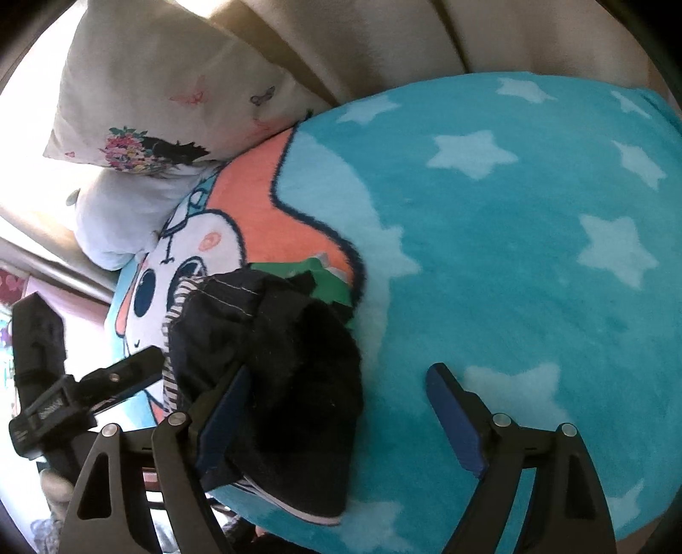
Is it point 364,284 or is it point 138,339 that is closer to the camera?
point 364,284

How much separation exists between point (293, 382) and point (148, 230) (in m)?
0.43

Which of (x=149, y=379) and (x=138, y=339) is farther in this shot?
(x=138, y=339)

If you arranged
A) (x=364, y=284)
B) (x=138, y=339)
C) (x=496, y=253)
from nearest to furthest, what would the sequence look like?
(x=496, y=253), (x=364, y=284), (x=138, y=339)

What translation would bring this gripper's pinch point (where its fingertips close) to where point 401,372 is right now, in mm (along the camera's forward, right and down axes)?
(-1, 32, 5)

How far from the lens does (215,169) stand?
0.33 meters

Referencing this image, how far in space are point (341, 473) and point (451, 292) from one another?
0.11 m

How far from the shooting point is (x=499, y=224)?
0.12 meters

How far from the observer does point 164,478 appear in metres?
0.04

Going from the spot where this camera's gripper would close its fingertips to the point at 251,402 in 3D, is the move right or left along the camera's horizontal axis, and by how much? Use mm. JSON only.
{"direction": "left", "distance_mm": 41}

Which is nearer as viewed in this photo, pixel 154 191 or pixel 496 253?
pixel 496 253

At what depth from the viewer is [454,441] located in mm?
77

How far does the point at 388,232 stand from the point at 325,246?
0.155 ft

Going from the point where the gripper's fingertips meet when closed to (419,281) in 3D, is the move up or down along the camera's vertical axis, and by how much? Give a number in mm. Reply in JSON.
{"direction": "up", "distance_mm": 43}

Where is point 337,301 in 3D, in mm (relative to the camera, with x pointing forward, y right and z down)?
(144, -1, 5)

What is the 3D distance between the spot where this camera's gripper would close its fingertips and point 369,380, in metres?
0.02

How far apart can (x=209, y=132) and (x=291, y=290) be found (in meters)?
0.24

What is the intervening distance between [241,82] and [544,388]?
334 mm

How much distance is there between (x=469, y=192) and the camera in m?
0.14

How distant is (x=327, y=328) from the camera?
4.78 inches

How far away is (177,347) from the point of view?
0.404 ft

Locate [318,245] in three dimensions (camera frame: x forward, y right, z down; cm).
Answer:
(18.6, -1.4, -3.4)

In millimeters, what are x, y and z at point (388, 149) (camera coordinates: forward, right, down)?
(181, 39, -112)

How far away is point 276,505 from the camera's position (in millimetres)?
134

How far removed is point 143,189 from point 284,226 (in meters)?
0.31

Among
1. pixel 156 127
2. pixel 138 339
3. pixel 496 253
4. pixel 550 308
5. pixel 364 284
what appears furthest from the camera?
pixel 138 339

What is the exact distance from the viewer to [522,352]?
10.1 cm
